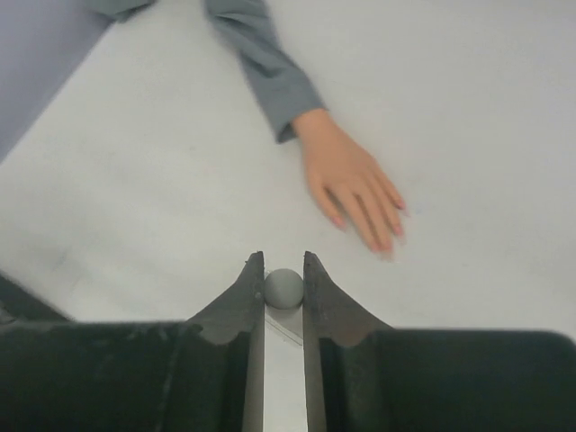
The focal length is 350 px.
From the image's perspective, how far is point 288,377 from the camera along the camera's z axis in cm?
37.5

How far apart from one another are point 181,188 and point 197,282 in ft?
0.44

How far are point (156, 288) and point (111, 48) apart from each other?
451 mm

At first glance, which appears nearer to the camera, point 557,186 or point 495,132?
point 557,186

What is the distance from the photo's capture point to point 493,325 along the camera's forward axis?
36.2 centimetres

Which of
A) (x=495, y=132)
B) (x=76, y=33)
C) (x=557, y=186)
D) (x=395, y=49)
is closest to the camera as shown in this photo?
(x=557, y=186)

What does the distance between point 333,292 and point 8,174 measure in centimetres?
64.2

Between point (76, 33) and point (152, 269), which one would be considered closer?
point (152, 269)

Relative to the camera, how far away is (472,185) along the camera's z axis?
16.47 inches

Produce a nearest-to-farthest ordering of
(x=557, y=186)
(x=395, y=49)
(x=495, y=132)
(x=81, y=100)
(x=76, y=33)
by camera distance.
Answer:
(x=557, y=186) → (x=495, y=132) → (x=395, y=49) → (x=81, y=100) → (x=76, y=33)

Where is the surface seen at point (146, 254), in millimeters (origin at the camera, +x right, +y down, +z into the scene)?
(-186, 44, 455)

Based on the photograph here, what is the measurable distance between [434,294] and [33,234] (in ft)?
1.77

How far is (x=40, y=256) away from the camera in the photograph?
48.2 centimetres

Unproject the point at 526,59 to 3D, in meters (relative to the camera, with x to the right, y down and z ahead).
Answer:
(0.321, -0.218, 0.471)

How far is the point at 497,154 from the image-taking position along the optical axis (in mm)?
428

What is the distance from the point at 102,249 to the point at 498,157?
522 mm

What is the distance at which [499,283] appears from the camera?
14.76 inches

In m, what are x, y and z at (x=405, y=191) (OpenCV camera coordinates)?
(0.142, -0.036, 0.429)

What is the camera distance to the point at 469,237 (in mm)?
397

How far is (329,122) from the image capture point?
1.425 ft

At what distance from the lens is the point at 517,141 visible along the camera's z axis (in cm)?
43.0

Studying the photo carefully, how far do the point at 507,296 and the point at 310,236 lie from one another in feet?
0.73

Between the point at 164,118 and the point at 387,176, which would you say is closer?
the point at 387,176
